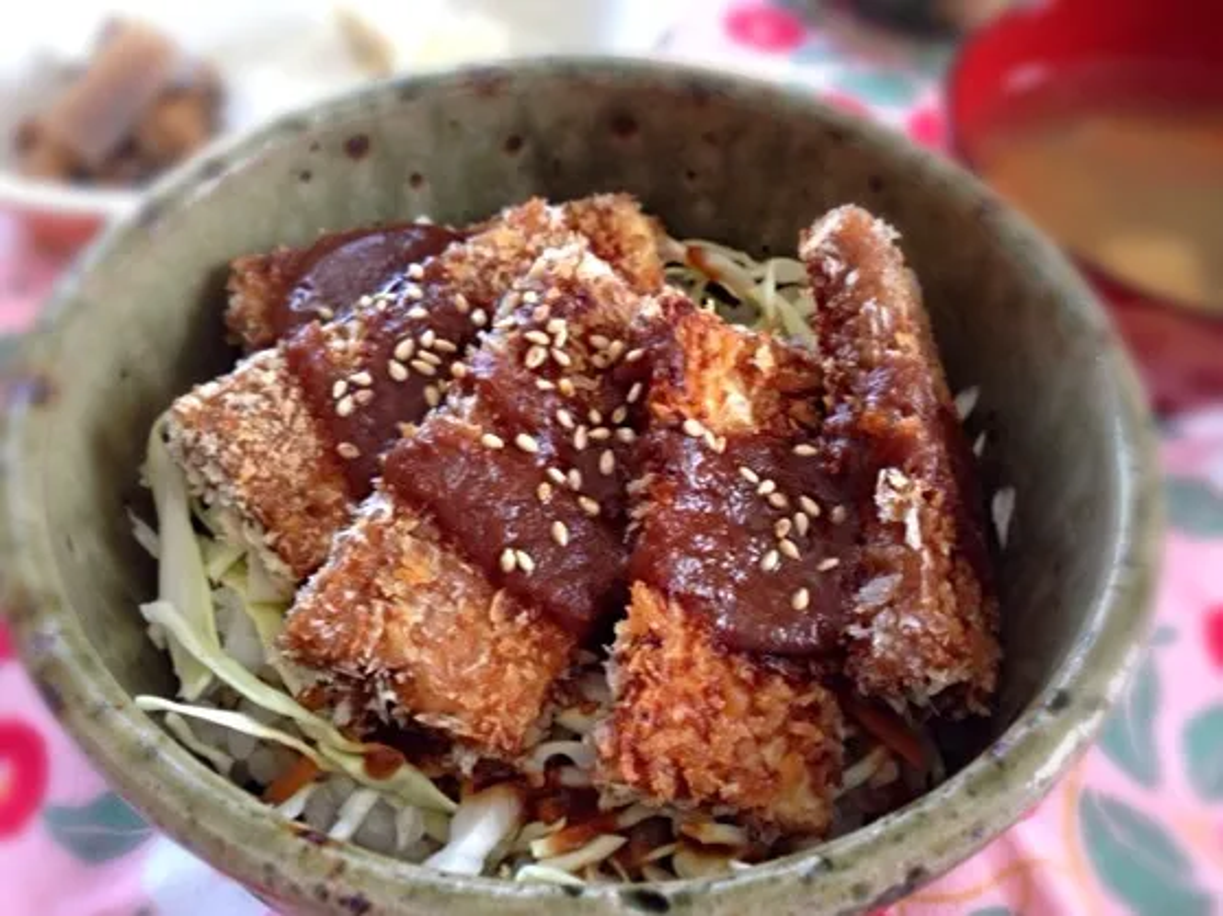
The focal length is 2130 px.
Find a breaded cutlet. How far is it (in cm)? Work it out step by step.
Position in the image: (715, 579)
Endpoints: (715, 316), (724, 807)
Apparent size = sqrt((724 - 715)^2 + (807 - 316)^2) = 491 px
Actual size ≈ 6.4 cm
Depth = focal length * actual size / apparent size = 2130 * 6.4 / 491 = 27.8 cm
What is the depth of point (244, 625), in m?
0.300
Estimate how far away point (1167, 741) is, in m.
0.361
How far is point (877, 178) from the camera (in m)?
0.323
